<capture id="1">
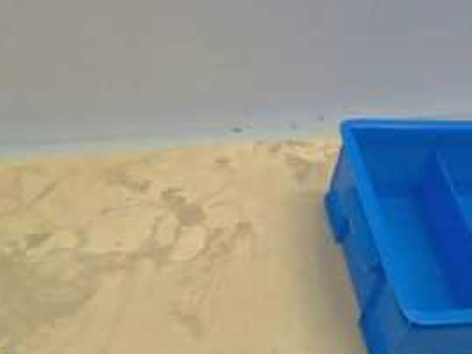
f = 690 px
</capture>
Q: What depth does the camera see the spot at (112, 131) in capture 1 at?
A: The camera is 25.7 inches from the spot at (112, 131) in capture 1.
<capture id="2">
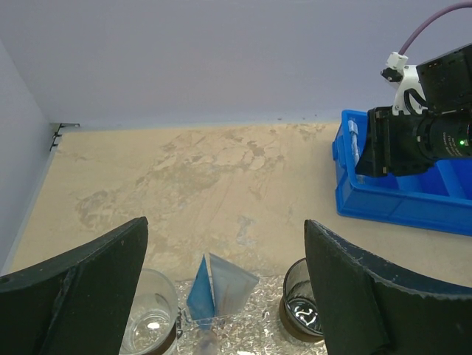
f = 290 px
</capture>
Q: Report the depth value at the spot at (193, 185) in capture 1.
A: Roughly 24.1 inches.
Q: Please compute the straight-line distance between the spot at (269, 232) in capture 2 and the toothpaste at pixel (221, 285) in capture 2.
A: approx 8.1 inches
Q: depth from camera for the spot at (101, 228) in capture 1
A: The camera is 22.1 inches from the spot at (101, 228) in capture 1.
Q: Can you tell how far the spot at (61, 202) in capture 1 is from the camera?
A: 22.7 inches or so.
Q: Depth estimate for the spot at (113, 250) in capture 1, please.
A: 21.5 inches or so.
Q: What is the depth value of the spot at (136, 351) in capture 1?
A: Somewhere near 18.9 inches.
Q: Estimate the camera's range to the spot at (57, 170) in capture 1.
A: I'd say 23.7 inches.
